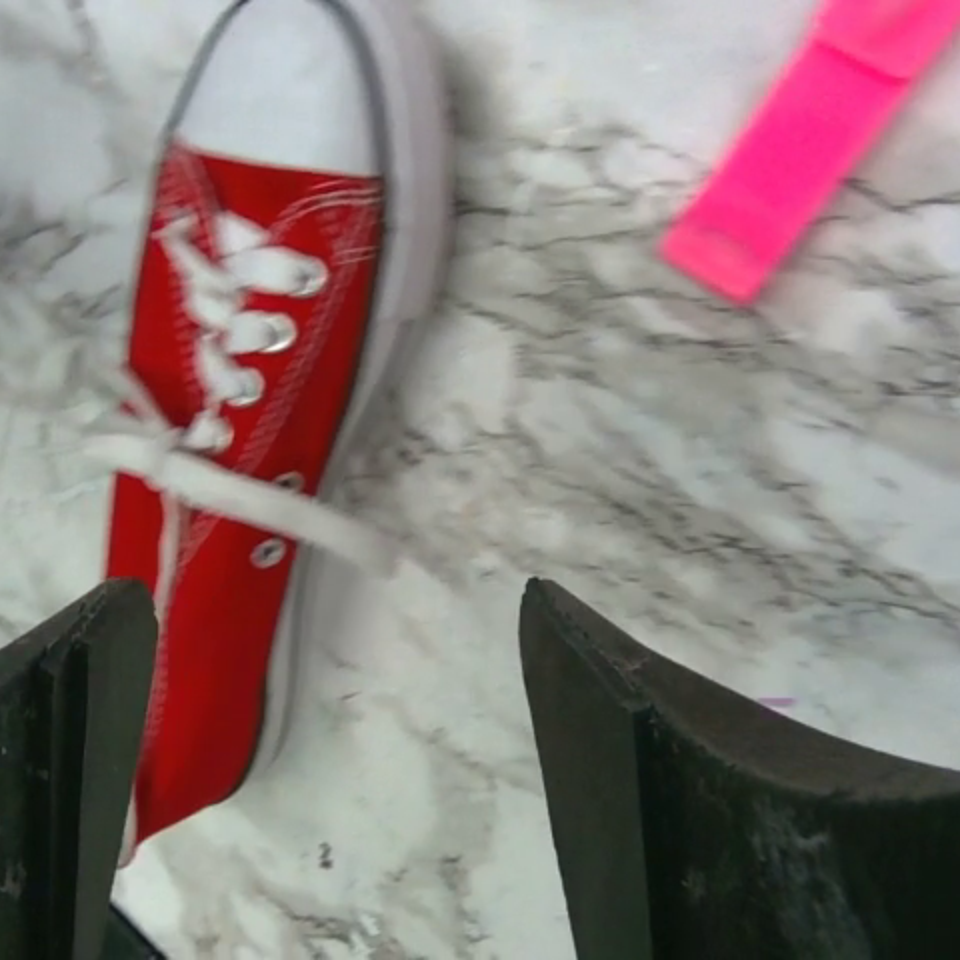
Q1. Which direction, right or left, would you tug the shoe to get it farther from the middle of the image? Answer in JSON.
A1. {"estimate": "left"}

Q2. If this image were split down the middle into two tiles, which tile would hold the shoe, left or right? Answer in JSON.
A2. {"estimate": "left"}

